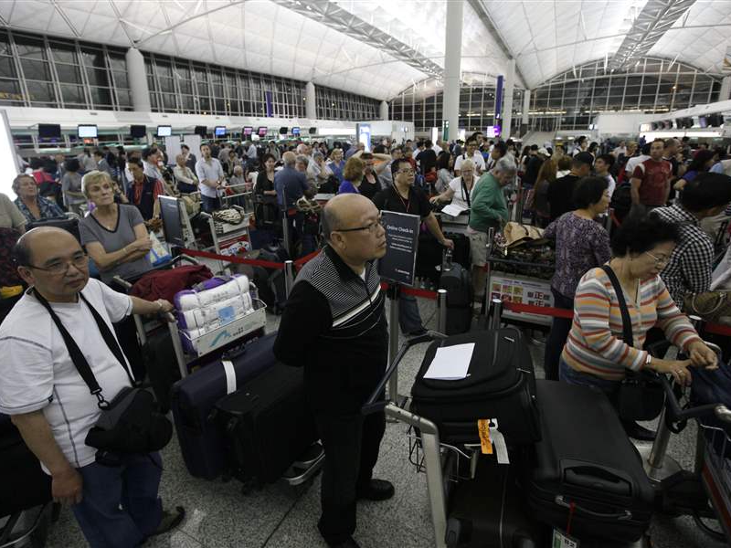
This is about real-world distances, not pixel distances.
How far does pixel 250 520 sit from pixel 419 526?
3.22 ft

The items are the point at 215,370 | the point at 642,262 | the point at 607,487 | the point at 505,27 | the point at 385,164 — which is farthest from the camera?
the point at 505,27

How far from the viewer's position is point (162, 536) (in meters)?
2.22

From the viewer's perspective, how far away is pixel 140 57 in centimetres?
2270

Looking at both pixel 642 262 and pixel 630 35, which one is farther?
pixel 630 35

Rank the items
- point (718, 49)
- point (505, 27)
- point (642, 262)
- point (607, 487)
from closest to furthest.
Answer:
1. point (607, 487)
2. point (642, 262)
3. point (505, 27)
4. point (718, 49)

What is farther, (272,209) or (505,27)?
(505,27)

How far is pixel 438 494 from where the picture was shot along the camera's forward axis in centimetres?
154

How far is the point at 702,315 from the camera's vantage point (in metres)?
2.70

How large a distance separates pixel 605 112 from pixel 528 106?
8180 mm

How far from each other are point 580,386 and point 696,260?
4.56 feet

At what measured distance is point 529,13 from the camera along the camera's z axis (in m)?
26.6

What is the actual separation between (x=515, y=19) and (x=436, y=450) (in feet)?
108

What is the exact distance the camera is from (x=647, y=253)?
194 cm

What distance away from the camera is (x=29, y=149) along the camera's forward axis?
49.2ft

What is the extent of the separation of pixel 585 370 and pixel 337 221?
1.63 m

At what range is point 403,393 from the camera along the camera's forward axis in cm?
349

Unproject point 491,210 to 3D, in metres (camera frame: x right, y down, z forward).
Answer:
(1.47, -0.75, 4.65)

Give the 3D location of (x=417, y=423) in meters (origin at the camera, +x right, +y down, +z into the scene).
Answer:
(0.19, 0.55, 1.46)

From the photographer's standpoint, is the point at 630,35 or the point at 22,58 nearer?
the point at 22,58

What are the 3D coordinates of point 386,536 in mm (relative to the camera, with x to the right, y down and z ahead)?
(112, 1445, 2170)

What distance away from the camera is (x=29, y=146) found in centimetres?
1526

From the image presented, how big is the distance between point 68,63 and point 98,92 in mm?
1795
